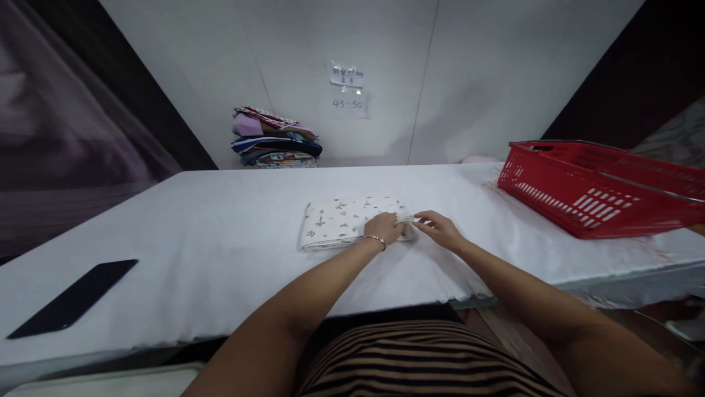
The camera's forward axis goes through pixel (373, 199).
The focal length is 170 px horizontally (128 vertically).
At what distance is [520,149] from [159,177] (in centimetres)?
218.1

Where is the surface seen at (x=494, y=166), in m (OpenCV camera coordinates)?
(0.715, -0.258, 1.010)

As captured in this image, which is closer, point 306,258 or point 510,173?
point 306,258

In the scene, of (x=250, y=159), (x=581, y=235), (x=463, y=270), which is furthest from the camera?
(x=250, y=159)

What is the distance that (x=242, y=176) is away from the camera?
839 mm

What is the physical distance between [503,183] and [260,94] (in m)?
1.404

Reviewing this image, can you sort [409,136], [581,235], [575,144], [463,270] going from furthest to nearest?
[409,136] > [575,144] > [581,235] > [463,270]

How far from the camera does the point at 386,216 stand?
430 mm

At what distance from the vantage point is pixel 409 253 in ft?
1.456

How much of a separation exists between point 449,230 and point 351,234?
233mm

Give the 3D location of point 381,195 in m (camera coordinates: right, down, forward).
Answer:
(0.030, -0.015, 0.619)

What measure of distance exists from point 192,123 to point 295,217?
1179mm

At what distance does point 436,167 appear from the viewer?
0.996 meters

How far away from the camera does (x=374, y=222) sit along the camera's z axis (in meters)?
0.419

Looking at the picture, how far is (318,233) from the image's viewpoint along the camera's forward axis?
1.469 ft

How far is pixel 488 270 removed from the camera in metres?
0.312

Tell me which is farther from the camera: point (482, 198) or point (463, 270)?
point (482, 198)

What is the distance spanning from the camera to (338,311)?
32.2cm

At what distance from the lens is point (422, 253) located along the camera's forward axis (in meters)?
0.444

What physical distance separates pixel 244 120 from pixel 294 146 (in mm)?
279

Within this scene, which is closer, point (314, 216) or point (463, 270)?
point (463, 270)

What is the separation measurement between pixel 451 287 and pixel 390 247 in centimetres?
17.2

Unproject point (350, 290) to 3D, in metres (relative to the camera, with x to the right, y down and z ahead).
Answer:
(-0.047, 0.249, 0.353)
